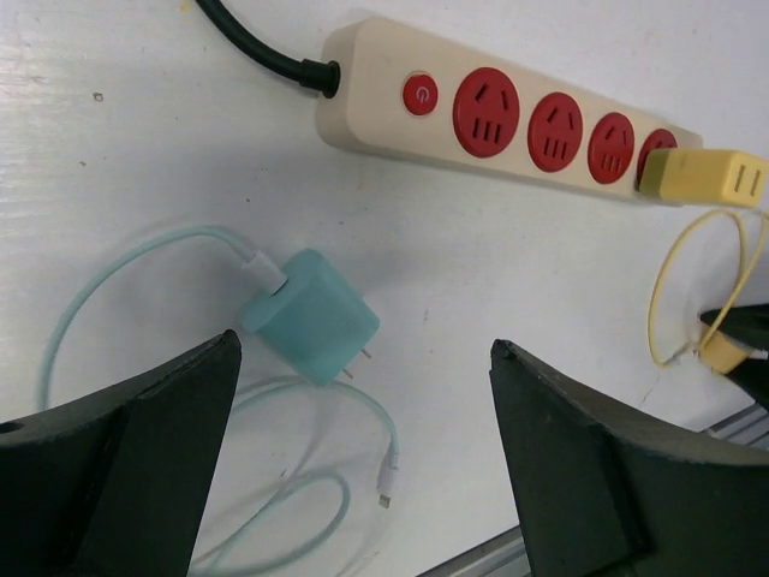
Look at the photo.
Question: Which way should a wrist camera swing, right or left, to re-center its view from the yellow plug located at (x=679, y=174) to the teal plug located at (x=316, y=321)?
Answer: left

Question: If y grows downward from the top of the photo, does the yellow plug located at (x=679, y=174) have a bigger y than the teal plug located at (x=316, y=321)?
Answer: no

Question: If you reflected this image in a mirror held along its side edge, would the reflection show the yellow plug located at (x=679, y=174) to the left or right of the teal plug located at (x=316, y=321)?
Answer: left

